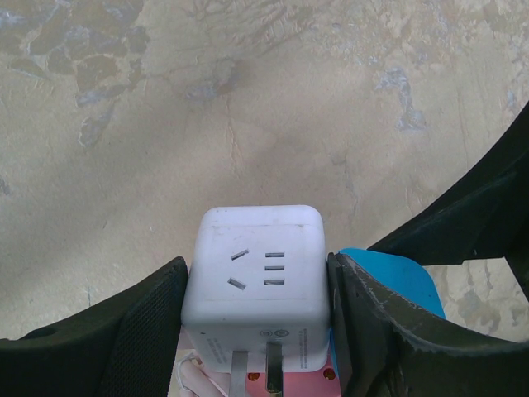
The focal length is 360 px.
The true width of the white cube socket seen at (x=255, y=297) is 5.3 centimetres.
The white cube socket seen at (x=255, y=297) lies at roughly 13.1 centimetres from the camera.
